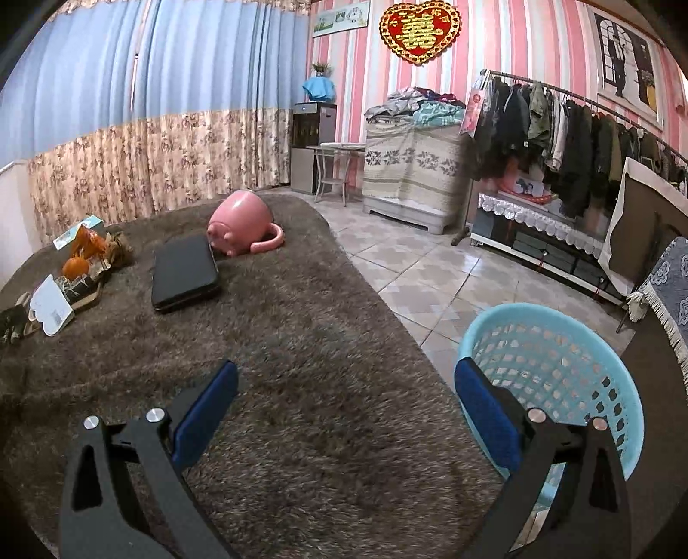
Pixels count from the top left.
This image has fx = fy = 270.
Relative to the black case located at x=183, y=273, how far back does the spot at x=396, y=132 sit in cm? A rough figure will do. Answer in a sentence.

In this image, the spot at x=396, y=132 is behind the black case located at x=183, y=273 by roughly 146 cm.

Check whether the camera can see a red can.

No

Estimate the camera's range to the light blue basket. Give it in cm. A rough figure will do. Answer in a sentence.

Looking through the camera, the light blue basket is about 26 cm away.

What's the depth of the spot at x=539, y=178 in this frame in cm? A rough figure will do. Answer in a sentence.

Along the camera's viewing axis, the spot at x=539, y=178 is 152 cm out.

